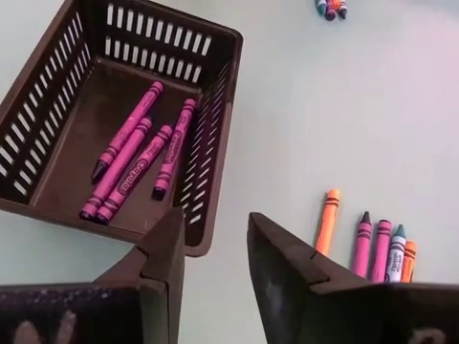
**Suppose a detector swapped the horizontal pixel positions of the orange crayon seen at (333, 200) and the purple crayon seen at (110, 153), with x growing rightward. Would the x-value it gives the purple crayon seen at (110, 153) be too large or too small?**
Too large.

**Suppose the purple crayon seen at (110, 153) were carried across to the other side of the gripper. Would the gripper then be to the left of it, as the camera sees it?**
Yes.

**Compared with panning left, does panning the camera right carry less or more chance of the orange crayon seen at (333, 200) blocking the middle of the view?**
More.

